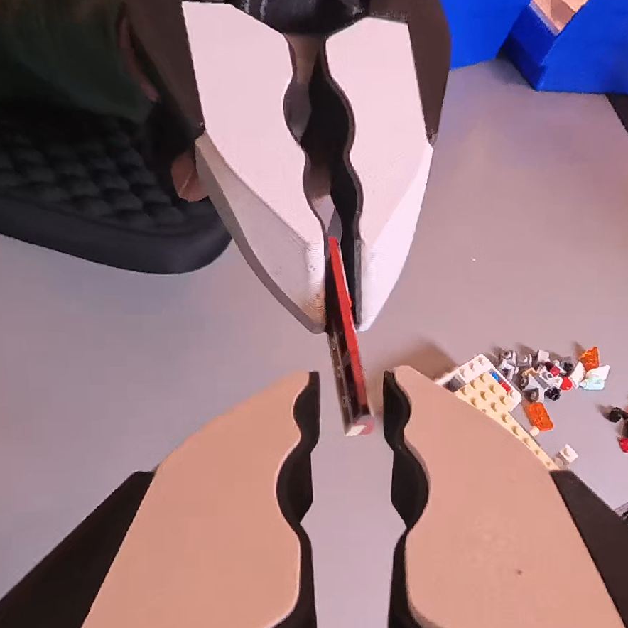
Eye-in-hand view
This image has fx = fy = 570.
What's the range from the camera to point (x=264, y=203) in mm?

Around 149 millimeters.

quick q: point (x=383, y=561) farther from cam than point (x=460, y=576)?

Yes.

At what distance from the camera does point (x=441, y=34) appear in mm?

I'd say 187 millimeters.

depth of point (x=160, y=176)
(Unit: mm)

The depth is 337 millimeters.

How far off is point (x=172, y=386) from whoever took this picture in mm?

Somewhere near 277 millimeters.

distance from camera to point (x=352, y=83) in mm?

The camera is 171 millimeters from point (x=352, y=83).

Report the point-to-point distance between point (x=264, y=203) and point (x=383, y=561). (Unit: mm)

The distance is about 171 millimeters.

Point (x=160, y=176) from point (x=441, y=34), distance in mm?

roughly 193 millimeters

